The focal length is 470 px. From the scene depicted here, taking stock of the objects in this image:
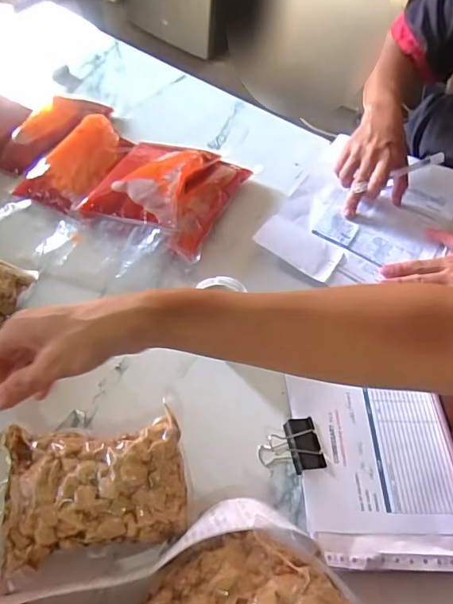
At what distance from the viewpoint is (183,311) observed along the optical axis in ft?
0.98

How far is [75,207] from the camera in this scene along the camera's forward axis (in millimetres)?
586

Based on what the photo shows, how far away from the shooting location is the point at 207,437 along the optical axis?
1.545 ft

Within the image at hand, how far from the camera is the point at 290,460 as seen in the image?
0.46 metres

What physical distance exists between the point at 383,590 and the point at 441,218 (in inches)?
19.16

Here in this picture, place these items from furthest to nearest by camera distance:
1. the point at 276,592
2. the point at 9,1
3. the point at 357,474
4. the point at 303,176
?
the point at 9,1
the point at 303,176
the point at 357,474
the point at 276,592

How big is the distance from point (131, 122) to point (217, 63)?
4.495ft

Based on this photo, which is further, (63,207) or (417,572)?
(63,207)

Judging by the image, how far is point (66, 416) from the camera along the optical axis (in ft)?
1.53

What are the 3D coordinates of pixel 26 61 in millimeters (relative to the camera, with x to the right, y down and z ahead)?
(-355, -427, 814)

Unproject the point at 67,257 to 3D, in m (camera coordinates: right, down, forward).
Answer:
(-0.194, -0.055, 0.563)

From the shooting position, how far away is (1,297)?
0.48m

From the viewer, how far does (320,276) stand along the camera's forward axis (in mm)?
584

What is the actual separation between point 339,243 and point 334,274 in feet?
0.20

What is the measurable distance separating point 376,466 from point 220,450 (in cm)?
15.3

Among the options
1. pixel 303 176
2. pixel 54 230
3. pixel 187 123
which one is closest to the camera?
pixel 54 230

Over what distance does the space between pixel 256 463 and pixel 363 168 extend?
1.354ft

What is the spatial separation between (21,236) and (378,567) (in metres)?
0.53

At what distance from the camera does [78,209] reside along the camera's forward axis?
1.909 feet

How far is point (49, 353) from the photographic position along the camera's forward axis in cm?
29.6

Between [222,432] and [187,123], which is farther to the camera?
[187,123]

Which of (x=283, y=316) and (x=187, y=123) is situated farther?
(x=187, y=123)

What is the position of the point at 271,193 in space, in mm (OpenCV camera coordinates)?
(64, -157, 671)
